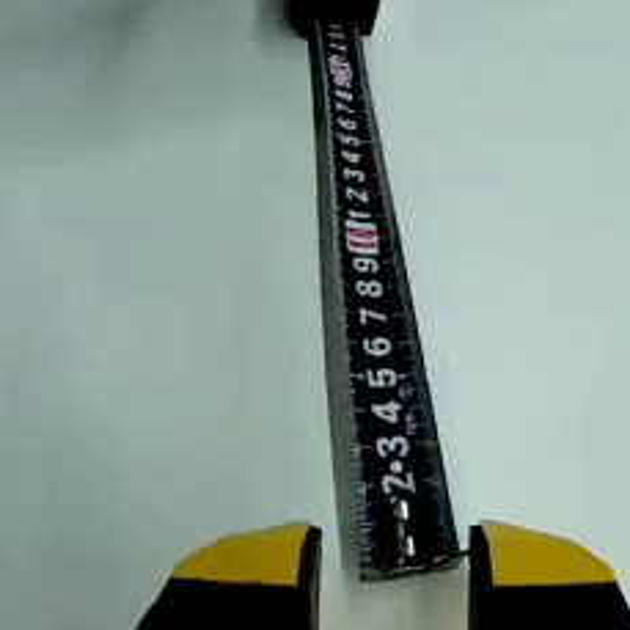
Can you tell whether the tape measure is broader than 2 in? Yes or no? no
